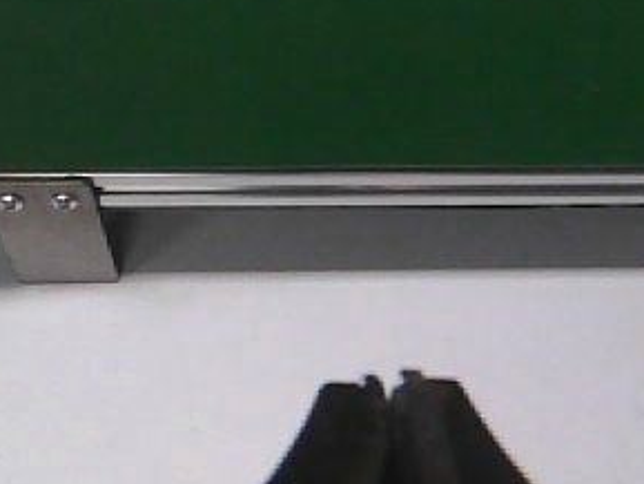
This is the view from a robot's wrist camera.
Question: depth of the spot at pixel (353, 337)
Measure in cm.
Answer: 38.1 centimetres

Question: So how far away from us is the spot at pixel (457, 279) in this picture? Measure in cm.
Answer: 39.2 centimetres

Question: Does the spot at pixel (578, 255) fall at a range of less than 20 centimetres from the camera? Return a boolean.
Answer: False

Question: Where along the depth axis is the spot at pixel (402, 253), counting from the camera? Measure in cm.
Answer: 39.6 centimetres

